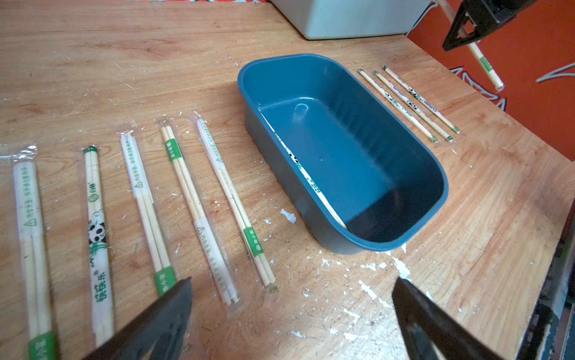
* **the blue storage box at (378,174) forward separation from the fingertips along the approach axis (inches):** 7
* **the blue storage box left/right from fingers (inches; count left as positive):** -5
